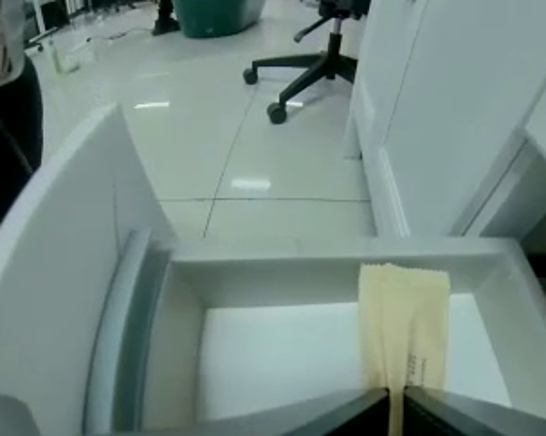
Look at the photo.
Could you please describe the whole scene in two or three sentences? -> The view looks down into a white, open-topped compartment, where dark gripper tips hold a pale beige packet. Beyond it is a glossy, light tiled floor with the wheeled base of a black office chair and the bottom of a green container. White furniture panels stand on the right, and a curved white panel rises on the left.
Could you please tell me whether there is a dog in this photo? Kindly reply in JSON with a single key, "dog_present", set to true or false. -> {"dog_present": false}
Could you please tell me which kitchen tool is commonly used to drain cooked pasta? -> A colander
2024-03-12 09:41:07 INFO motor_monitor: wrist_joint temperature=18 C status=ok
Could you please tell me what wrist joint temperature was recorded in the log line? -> The recorded wrist joint temperature was 18 C.
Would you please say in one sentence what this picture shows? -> A gripper holds a thin beige packet with a jagged edge over an open white compartment, with a shiny tiled floor beyond it.
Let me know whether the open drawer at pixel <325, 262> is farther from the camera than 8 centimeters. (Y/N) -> Y
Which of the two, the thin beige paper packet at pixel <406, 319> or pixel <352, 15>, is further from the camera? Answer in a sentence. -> Pixel <352, 15> is the more distant one.
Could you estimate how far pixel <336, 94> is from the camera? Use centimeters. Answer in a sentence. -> It's 106.2 centimeters away.
